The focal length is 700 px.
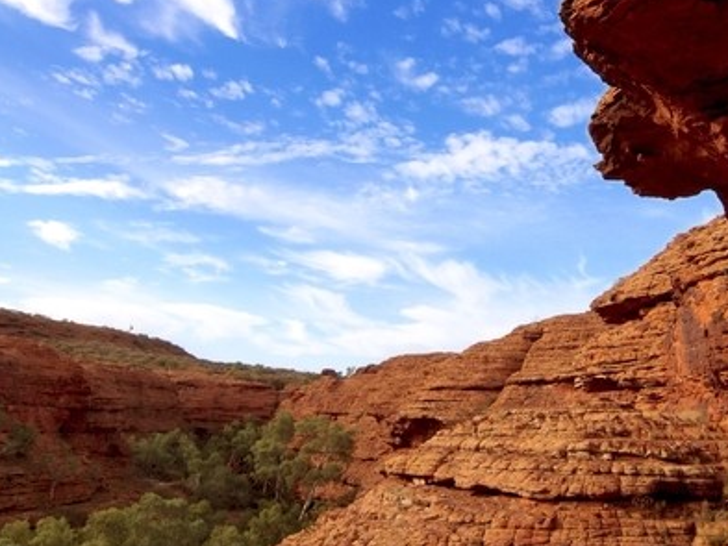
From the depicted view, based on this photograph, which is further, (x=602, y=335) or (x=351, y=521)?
(x=602, y=335)

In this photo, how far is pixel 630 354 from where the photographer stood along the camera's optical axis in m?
25.9

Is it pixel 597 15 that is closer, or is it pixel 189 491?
pixel 597 15

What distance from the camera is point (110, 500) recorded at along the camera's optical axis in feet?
136

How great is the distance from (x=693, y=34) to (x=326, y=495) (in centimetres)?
3768

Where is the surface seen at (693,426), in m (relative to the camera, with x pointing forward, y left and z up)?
(18.71, -9.33, -4.38)

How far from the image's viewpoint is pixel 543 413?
19288mm

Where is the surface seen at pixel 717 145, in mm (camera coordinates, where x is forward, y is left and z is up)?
(10810, -5825, 2110)

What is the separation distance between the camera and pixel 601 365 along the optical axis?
1069 inches

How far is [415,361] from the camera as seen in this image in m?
56.1

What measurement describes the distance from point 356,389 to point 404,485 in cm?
3820

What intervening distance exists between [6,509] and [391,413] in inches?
919

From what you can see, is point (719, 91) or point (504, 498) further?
point (504, 498)

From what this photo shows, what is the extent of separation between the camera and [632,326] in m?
26.8

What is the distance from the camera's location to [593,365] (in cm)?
2770

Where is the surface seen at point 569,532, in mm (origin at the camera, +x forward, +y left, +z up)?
(15195, -4615, -5817)

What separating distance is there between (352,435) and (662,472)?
33683 millimetres

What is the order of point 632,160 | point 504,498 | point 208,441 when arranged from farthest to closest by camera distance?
1. point 208,441
2. point 504,498
3. point 632,160

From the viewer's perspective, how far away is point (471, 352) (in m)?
48.1

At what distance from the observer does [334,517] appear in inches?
830

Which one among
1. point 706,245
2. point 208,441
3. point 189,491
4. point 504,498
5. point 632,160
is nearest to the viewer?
point 632,160

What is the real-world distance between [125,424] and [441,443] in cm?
3780

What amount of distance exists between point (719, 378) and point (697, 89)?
1293 centimetres
